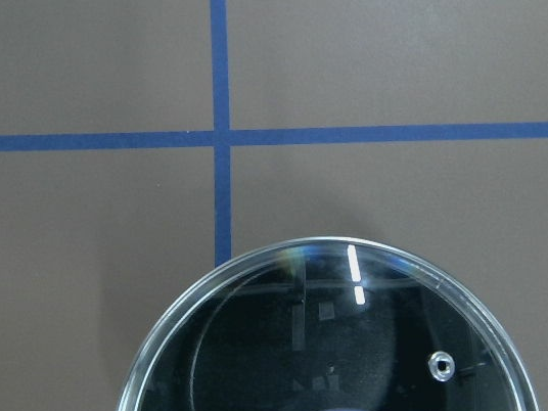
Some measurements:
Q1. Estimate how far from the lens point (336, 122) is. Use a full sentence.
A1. Relative to the camera, point (336, 122) sits at a depth of 294 millimetres.

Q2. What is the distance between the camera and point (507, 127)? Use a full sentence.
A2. In this image, the depth of point (507, 127) is roughly 293 millimetres.

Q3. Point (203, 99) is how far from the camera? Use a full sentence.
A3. Point (203, 99) appears at a camera distance of 296 millimetres.

